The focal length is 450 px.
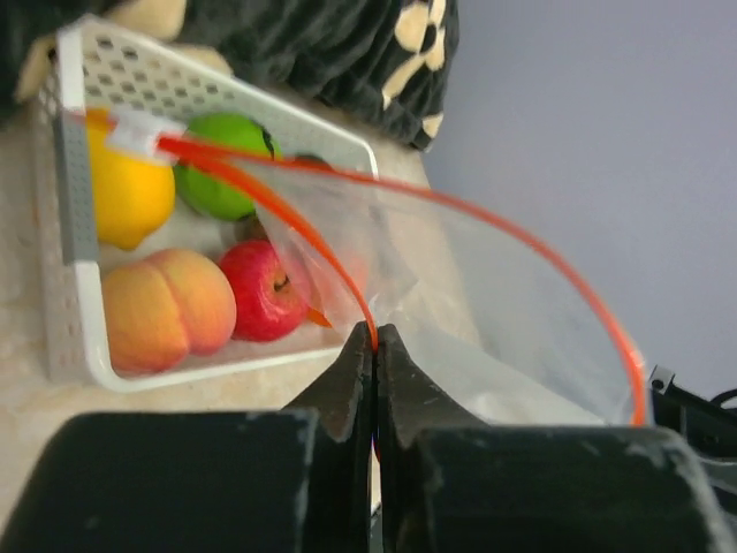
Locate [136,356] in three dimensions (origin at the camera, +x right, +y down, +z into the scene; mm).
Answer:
(-131, 44, 246)

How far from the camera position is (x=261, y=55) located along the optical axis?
1.164ft

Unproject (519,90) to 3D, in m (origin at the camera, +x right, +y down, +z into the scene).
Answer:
(0.239, -0.307, 0.734)

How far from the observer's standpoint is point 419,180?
0.763m

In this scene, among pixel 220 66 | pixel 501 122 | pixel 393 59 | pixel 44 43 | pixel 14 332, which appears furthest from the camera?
pixel 501 122

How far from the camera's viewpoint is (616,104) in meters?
0.671

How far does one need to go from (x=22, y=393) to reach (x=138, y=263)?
0.095 m

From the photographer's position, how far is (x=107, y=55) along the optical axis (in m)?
0.270

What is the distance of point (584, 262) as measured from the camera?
74.4 centimetres

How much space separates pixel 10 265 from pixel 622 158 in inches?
29.50

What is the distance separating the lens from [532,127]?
73.9 cm

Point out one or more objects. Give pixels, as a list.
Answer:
- zipper (518, 236)

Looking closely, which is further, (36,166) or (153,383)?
(36,166)

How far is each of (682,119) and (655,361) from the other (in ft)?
1.222

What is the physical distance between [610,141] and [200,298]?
66.6cm

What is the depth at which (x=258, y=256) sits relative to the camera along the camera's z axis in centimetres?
33.0

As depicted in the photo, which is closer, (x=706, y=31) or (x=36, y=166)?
(x=36, y=166)

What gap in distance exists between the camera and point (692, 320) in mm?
686
